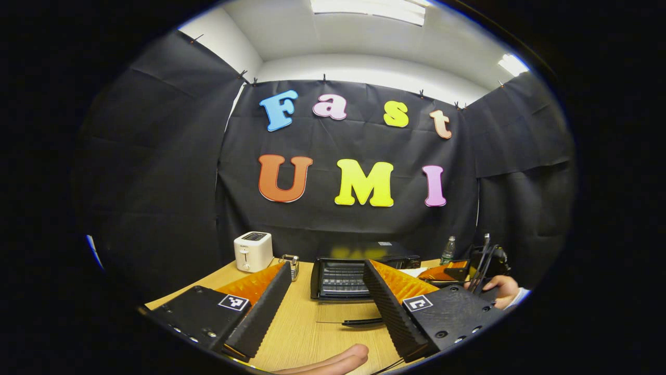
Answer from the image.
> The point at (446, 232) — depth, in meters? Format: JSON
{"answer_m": 0.874}
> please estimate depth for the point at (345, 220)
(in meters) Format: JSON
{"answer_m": 0.887}
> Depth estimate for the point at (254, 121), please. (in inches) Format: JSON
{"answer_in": 35.8}
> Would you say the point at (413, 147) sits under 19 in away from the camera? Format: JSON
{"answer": false}
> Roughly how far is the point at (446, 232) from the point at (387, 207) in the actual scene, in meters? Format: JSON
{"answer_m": 0.487}
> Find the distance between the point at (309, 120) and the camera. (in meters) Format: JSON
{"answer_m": 0.945}
